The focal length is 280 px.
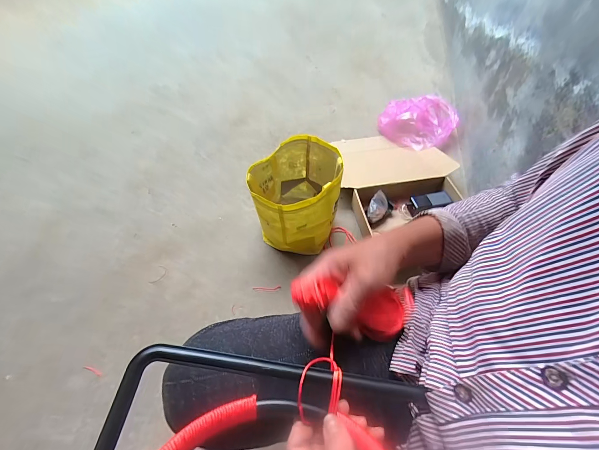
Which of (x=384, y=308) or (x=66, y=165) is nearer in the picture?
(x=384, y=308)

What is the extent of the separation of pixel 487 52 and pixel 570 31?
1.214 ft

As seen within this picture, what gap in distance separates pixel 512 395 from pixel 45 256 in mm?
1180

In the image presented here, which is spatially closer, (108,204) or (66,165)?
(108,204)

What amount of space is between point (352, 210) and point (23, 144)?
134.6 centimetres

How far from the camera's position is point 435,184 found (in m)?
0.933

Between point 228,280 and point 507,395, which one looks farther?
point 228,280

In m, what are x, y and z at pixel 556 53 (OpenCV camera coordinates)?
(0.599, -0.400, 0.661)

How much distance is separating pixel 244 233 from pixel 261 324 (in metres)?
0.569

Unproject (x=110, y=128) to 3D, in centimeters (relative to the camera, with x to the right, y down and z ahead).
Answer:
(-76.5, -38.9, 114.6)

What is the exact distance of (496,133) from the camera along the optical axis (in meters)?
0.855

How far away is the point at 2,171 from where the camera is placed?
1101 millimetres

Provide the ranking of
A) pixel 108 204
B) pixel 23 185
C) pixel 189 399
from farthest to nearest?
pixel 23 185
pixel 108 204
pixel 189 399

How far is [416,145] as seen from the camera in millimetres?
1069

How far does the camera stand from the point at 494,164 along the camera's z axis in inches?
33.01

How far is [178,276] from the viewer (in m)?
0.840

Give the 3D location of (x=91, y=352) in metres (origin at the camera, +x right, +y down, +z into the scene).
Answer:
(-0.510, 0.312, 0.696)

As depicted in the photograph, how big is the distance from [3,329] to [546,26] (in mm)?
1582

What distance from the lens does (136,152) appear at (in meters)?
1.181

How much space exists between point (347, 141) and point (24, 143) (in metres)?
1.318

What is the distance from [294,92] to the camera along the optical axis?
126.5 centimetres

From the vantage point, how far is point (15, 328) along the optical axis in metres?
0.750

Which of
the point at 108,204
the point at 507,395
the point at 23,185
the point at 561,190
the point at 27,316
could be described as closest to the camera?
the point at 507,395
